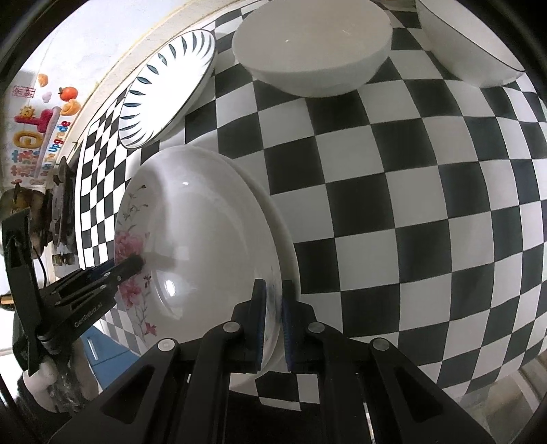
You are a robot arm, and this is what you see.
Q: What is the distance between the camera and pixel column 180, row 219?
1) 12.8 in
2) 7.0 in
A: 2) 7.0 in
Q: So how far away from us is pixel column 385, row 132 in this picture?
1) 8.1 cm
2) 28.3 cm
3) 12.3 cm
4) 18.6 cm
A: 3) 12.3 cm
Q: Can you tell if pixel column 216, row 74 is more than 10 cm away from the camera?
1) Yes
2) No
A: 1) Yes
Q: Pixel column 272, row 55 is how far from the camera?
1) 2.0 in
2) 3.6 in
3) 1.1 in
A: 2) 3.6 in
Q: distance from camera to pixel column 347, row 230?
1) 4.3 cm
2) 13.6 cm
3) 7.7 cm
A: 2) 13.6 cm
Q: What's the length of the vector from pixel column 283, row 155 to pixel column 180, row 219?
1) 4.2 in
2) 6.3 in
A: 1) 4.2 in
